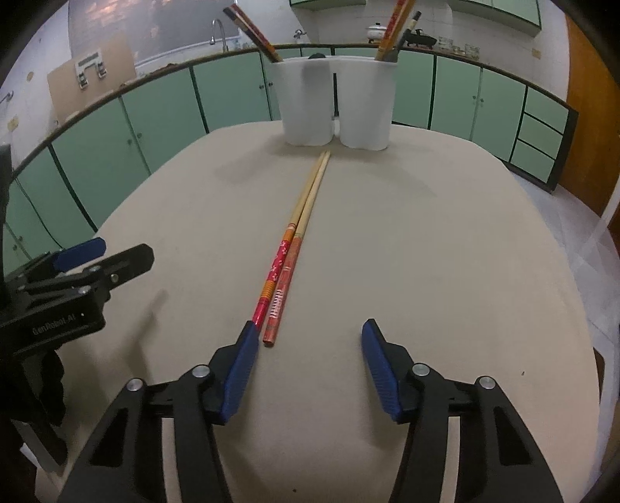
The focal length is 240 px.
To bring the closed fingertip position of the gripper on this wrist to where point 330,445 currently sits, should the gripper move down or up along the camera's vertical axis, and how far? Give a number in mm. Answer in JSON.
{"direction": "down", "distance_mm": 49}

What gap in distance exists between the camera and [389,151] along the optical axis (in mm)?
267

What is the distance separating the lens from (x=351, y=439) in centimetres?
8.7

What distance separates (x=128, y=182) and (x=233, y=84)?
2.799 feet

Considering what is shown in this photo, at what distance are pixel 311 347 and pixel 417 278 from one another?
0.08 meters

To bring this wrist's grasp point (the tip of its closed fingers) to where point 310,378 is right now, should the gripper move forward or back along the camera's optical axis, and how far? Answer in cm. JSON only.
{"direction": "back", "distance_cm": 1.9}

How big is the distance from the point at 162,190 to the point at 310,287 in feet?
0.84

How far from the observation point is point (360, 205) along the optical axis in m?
0.20

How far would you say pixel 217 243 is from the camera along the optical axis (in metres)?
0.18

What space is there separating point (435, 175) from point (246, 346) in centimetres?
25.1

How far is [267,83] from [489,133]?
1.66 metres

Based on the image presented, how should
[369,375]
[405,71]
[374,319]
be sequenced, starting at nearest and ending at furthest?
[369,375] → [374,319] → [405,71]

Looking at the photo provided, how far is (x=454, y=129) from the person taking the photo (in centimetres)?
139.9

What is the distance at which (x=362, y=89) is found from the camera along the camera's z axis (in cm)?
20.8

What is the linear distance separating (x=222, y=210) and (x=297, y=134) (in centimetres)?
15.2

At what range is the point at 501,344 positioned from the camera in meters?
0.10

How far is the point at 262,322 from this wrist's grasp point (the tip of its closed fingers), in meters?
0.03

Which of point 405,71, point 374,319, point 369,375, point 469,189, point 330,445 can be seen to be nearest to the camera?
point 330,445

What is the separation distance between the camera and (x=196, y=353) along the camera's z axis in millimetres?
122

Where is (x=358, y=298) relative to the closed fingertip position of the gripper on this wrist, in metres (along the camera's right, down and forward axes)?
(0.027, -0.015, 0.009)

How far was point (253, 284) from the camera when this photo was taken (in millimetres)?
152

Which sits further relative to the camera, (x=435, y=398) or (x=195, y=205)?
(x=195, y=205)

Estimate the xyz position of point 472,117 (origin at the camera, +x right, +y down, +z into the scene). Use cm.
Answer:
(122.1, -109.8, 122.2)

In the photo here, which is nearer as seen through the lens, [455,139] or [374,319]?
[374,319]

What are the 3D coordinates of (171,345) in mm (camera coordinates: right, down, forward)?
(-88, 52, 125)

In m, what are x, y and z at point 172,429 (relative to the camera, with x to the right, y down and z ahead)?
(-0.076, 0.092, 0.090)

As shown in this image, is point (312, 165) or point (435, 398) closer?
point (435, 398)
